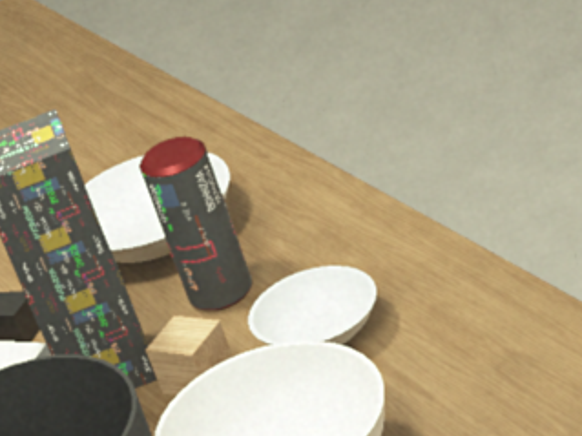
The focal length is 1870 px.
### How far is the can @ (x=196, y=223) from me, looking through this camera?
A. 142 cm
B. 65 cm
C. 29 cm
D. 13 cm
A.

### How far are the can @ (x=196, y=223) and the box @ (x=59, y=245) from each other?
A. 13 cm
B. 8 cm
C. 20 cm
D. 5 cm
A.

### Can you estimate how far the spot at (x=134, y=371) is from the spot at (x=51, y=433)?
A. 5 cm
B. 9 cm
B.

